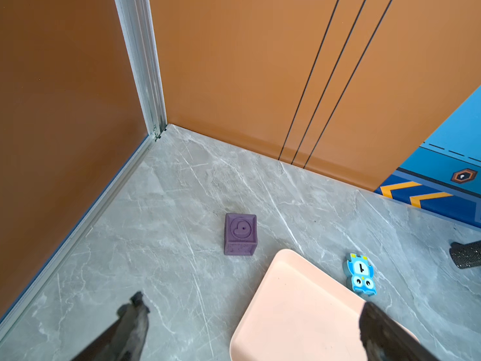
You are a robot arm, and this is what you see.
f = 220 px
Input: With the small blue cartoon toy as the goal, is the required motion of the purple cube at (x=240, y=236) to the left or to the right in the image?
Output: right
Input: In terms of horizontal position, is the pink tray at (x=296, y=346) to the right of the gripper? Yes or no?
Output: yes
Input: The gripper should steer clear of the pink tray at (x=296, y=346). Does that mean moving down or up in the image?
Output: up
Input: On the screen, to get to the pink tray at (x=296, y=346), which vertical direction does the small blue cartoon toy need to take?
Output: down
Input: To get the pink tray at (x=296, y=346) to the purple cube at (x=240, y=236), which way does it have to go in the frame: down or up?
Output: up
